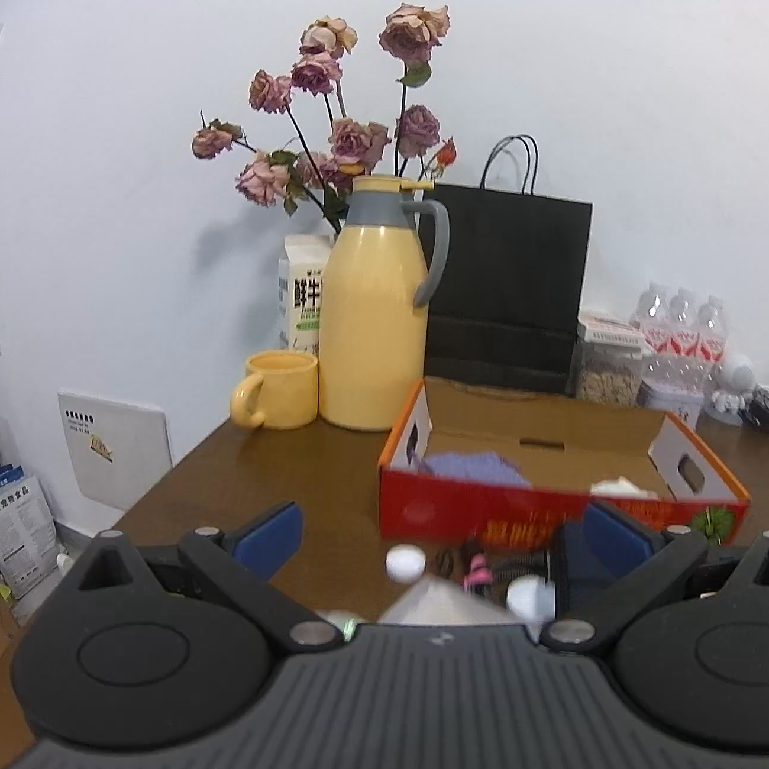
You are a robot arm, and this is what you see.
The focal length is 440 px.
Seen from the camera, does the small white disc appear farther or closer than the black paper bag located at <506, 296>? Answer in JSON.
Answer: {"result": "closer"}
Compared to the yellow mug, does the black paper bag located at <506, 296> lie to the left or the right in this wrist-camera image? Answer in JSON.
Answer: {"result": "right"}
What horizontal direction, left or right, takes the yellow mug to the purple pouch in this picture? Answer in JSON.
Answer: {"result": "right"}
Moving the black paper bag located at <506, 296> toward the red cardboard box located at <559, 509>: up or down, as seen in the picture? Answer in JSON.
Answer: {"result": "down"}
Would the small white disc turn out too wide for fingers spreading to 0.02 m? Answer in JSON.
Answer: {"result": true}
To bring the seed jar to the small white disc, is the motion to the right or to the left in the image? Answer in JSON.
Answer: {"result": "left"}
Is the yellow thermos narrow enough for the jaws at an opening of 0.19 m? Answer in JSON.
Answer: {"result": true}
